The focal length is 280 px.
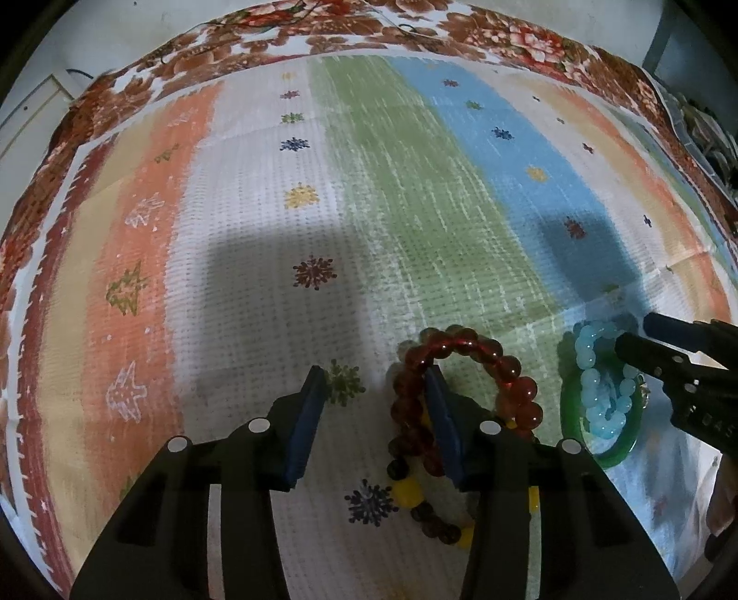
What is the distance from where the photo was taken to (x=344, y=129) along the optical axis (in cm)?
20.1

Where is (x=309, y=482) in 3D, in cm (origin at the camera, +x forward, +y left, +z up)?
(10.4, 2.8, -7.7)

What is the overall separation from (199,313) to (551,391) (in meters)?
0.193

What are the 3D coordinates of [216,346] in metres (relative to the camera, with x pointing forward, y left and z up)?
(0.127, 0.080, -0.021)

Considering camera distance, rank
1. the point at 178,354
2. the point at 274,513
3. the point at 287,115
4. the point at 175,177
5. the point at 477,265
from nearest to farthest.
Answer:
1. the point at 274,513
2. the point at 178,354
3. the point at 477,265
4. the point at 175,177
5. the point at 287,115

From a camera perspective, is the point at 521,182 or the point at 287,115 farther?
the point at 287,115

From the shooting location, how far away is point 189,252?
148mm

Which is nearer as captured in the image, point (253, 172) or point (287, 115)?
point (253, 172)

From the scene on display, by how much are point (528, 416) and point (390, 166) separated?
175mm

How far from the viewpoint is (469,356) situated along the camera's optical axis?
130 millimetres

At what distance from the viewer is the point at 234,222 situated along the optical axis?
0.157 metres

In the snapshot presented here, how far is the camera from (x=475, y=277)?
15.0cm

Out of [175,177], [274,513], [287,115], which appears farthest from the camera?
[287,115]

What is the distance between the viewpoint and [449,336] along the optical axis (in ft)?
0.427

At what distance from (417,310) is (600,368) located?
0.123 meters

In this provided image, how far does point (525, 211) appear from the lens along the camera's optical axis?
174mm

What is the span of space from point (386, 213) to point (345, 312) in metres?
0.068

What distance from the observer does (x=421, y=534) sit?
0.095 metres

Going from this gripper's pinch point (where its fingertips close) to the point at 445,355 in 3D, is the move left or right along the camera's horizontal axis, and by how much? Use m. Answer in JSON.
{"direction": "right", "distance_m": 0.033}

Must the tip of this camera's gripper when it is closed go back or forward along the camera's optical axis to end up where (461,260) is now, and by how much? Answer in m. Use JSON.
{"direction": "forward", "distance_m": 0.023}

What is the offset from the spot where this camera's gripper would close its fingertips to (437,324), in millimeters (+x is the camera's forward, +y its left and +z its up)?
(7, -32, 25)

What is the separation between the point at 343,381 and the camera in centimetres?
12.5

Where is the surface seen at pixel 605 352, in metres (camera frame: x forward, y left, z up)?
(0.133, -0.145, -0.030)

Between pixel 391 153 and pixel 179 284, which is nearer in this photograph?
pixel 179 284

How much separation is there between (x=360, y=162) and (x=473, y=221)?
0.290 feet

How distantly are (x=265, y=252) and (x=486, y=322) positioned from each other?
0.414 feet

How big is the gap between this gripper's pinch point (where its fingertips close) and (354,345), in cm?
1.9
